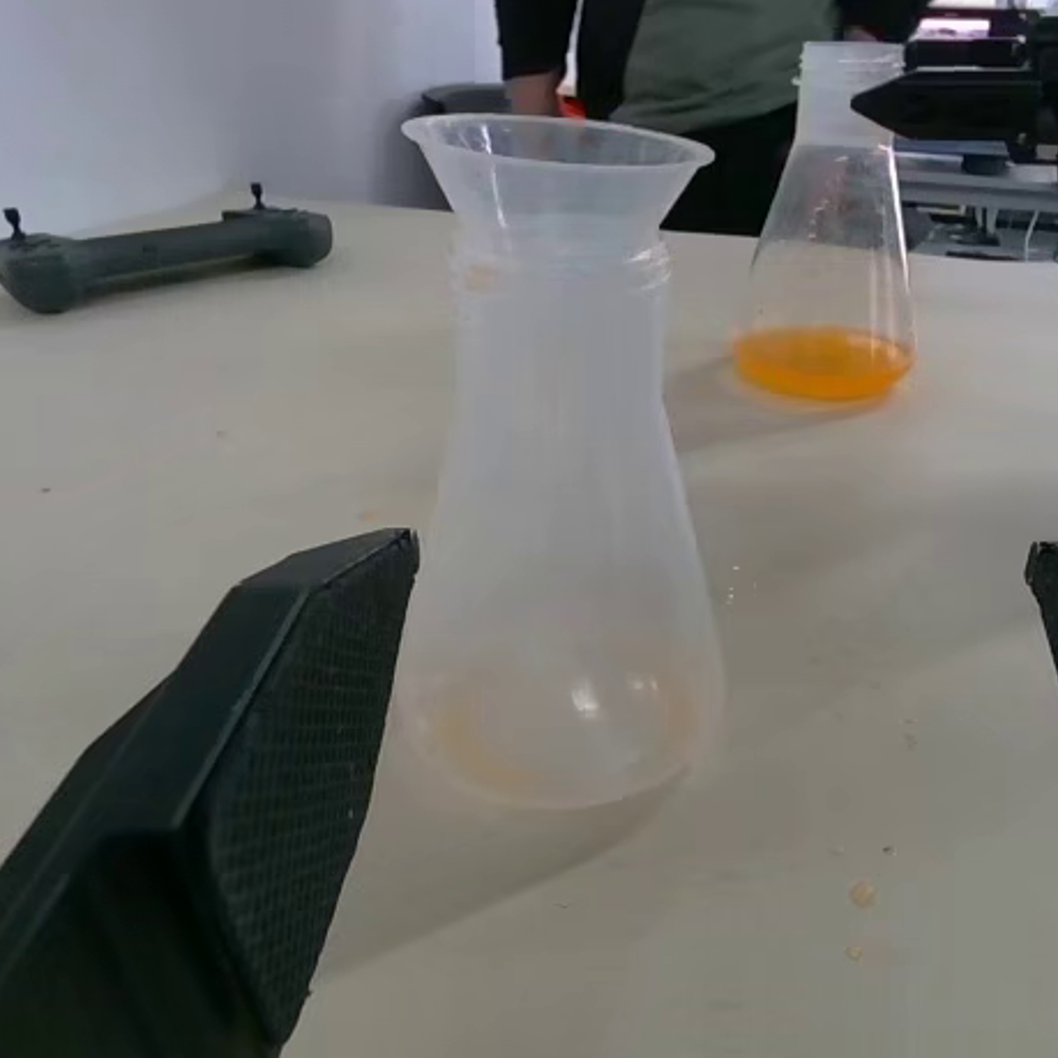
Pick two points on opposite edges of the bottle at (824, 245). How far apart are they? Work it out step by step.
Actual size ≈ 16.0 cm
Opposite edges: (824, 44), (824, 399)
Size in the image = 399 - 44 = 355 px
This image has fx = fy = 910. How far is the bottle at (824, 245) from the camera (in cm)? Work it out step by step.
Distance from the camera = focal length * actual size / size in the image = 910 * 16.0 / 355 = 41.0 cm
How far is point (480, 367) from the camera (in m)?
0.179
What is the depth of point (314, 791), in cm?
7.3
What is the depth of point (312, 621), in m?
0.074
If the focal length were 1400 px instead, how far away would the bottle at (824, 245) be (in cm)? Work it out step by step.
Distance from the camera = focal length * actual size / size in the image = 1400 * 16.0 / 355 = 63.1 cm
